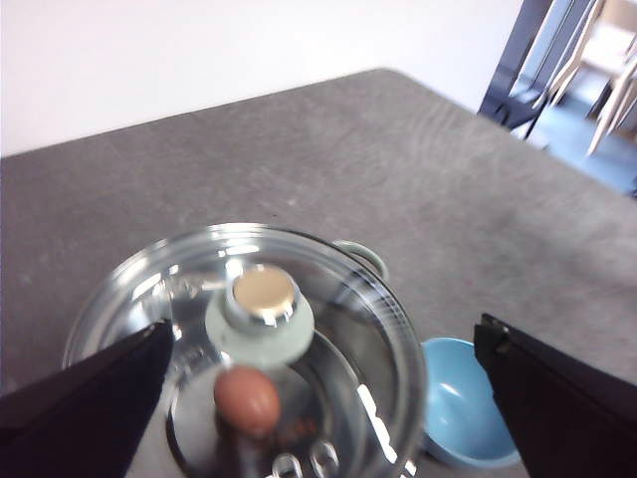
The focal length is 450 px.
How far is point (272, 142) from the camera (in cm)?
75.7
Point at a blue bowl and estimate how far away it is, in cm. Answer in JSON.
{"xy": [465, 428], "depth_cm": 43.4}
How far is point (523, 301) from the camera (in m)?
0.590
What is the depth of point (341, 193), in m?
0.689
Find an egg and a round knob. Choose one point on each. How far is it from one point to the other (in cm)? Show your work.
Egg: pixel (246, 395), depth ≈ 34.7 cm
Round knob: pixel (262, 298), depth ≈ 28.2 cm
Offset across the image ≈ 8.6 cm
Depth offset = 34.7 − 28.2 = 6.5 cm
Straight-line distance = √(offset across the image² + depth offset²) = √(8.6² + 6.5²) = 10.8 cm
